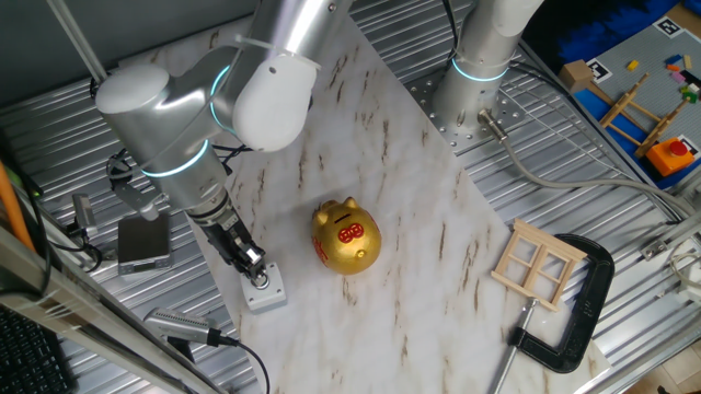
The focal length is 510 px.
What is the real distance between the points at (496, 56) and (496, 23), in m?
0.090
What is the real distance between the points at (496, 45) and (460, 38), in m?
0.084
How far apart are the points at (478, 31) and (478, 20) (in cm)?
2.2
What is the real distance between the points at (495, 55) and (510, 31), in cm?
6.3
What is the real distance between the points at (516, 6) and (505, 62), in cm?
17.0
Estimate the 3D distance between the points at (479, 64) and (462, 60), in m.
0.038
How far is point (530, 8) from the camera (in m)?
0.917
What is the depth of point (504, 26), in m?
0.940
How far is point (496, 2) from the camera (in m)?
0.889
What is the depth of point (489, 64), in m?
1.032
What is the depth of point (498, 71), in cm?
106.1
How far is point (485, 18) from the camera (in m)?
0.945
